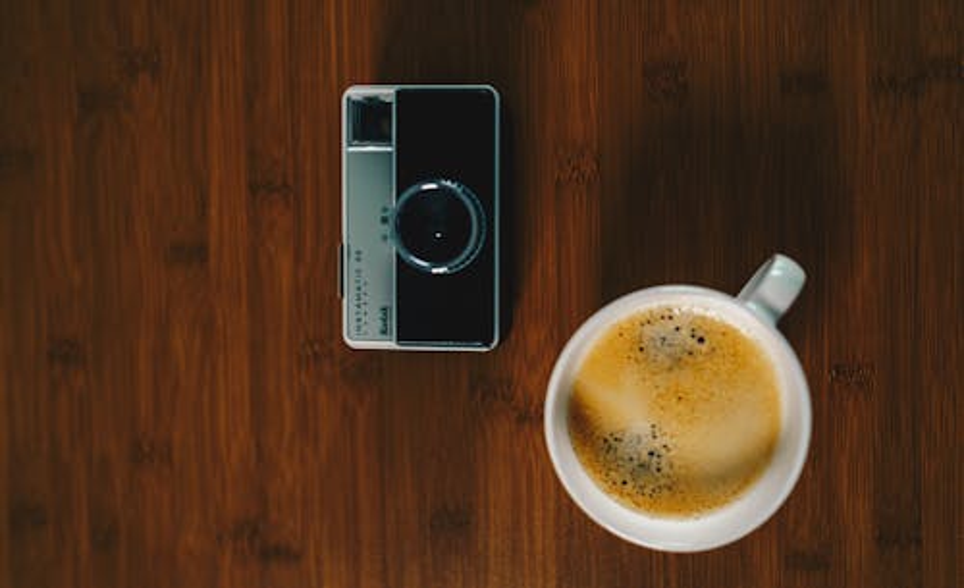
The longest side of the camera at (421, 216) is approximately 10.4 centimeters.
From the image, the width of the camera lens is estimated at 3.6 centimeters.
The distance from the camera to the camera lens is 53.5 centimeters.
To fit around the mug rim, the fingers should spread 9.4 centimeters.
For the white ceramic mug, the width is 9.5 centimeters.
